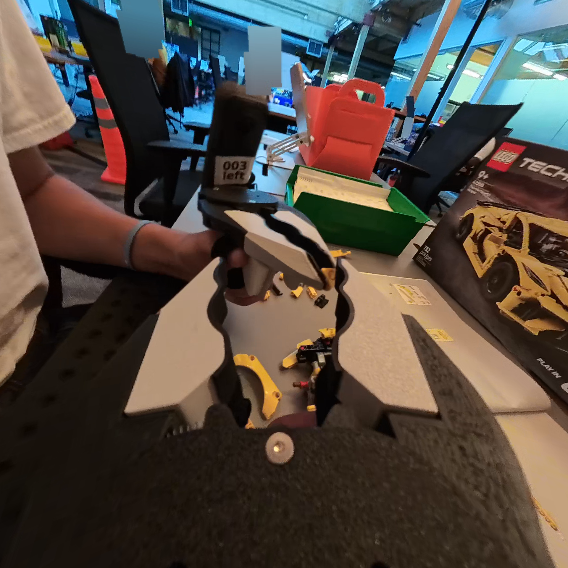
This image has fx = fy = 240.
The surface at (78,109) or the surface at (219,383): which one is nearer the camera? The surface at (219,383)
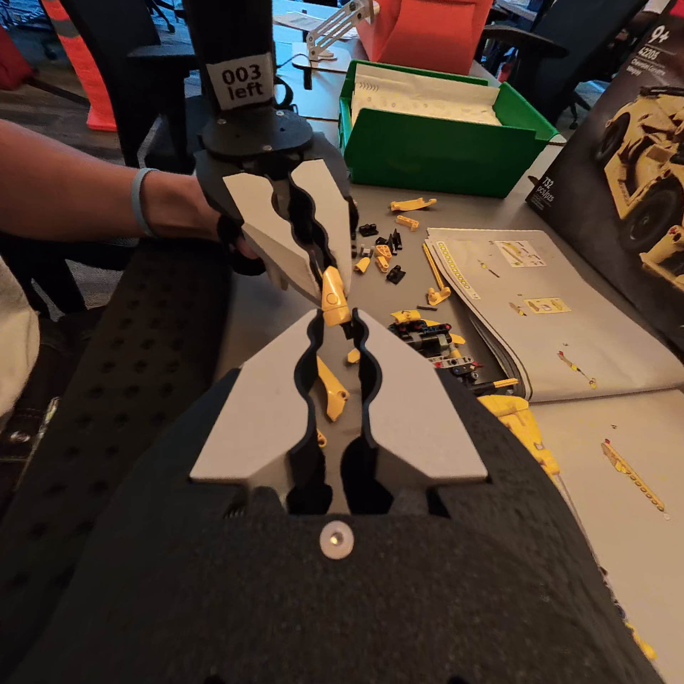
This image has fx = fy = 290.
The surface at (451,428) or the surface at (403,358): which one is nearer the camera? The surface at (451,428)
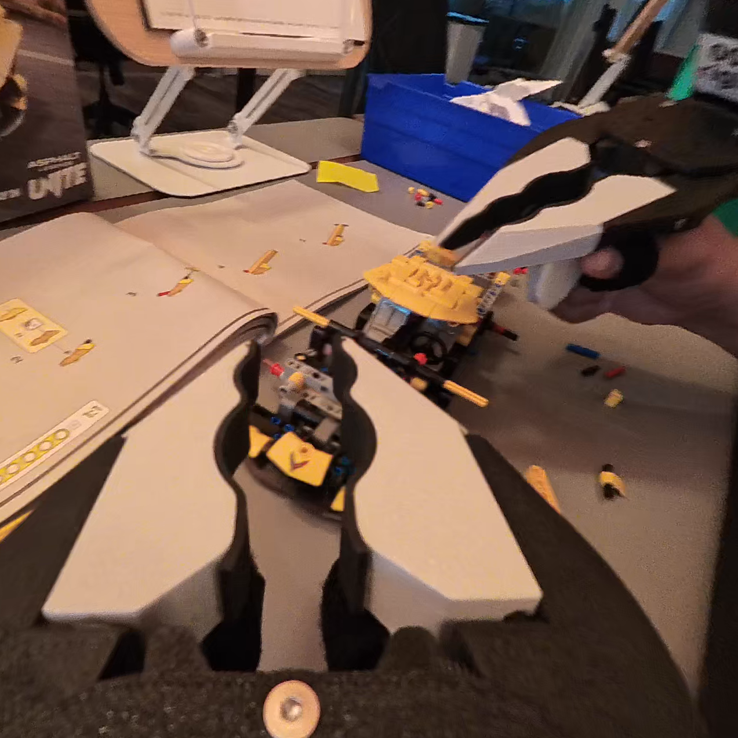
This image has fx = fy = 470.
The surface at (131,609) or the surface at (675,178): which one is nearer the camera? The surface at (131,609)
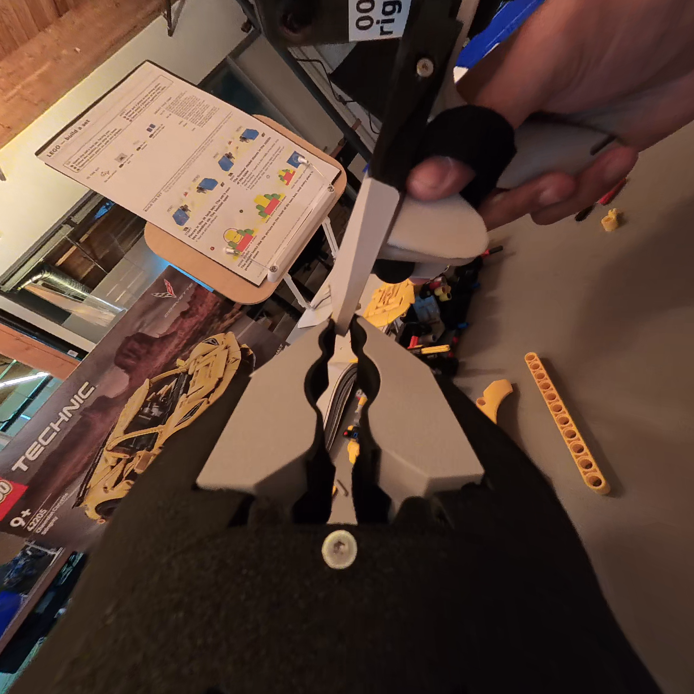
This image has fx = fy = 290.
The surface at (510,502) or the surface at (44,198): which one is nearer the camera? The surface at (510,502)
